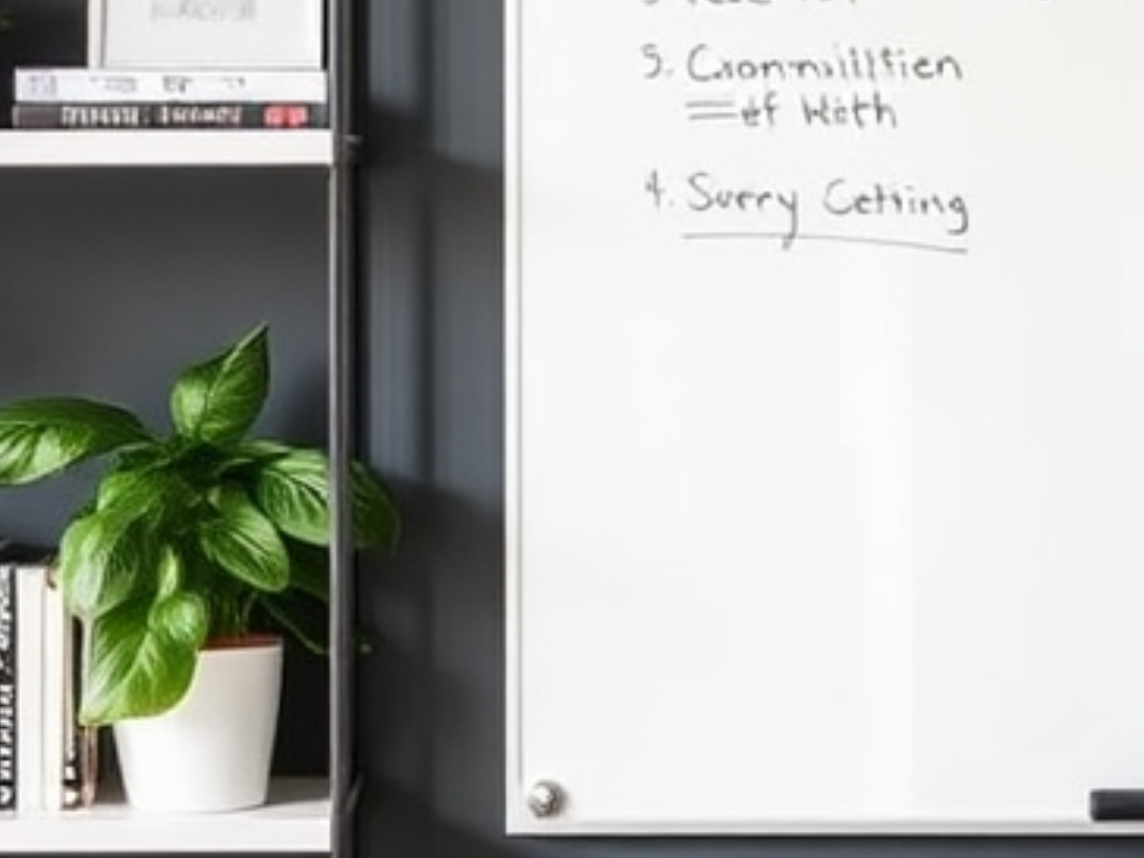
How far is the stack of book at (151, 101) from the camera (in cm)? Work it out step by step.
Endpoints: (12, 99), (327, 101)
True span ≈ 27.1 cm
Span in the image = sqrt((327 - 12)^2 + (101 - 99)^2) = 315 px
Focal length ≈ 4180 px
Distance = focal length * true span / span in the image = 4180 * 27.1 / 315 = 359.6 cm
